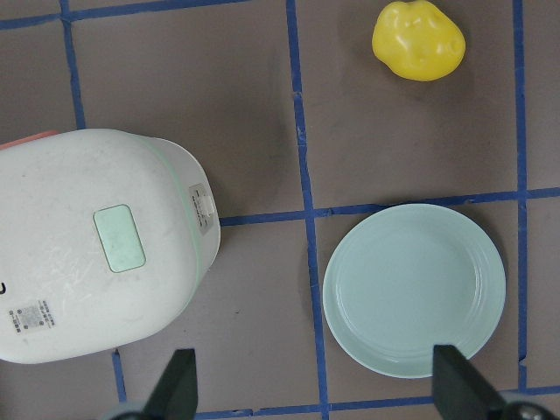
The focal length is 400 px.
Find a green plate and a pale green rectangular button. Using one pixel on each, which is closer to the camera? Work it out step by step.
Green plate: at (415, 277), depth ≈ 46.2 cm
Pale green rectangular button: at (115, 225), depth ≈ 27.8 cm
Depths: 27.8 < 46.2
Closer to the camera: pale green rectangular button
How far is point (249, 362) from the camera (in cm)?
48.9
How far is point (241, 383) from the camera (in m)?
0.493
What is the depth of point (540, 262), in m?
0.461
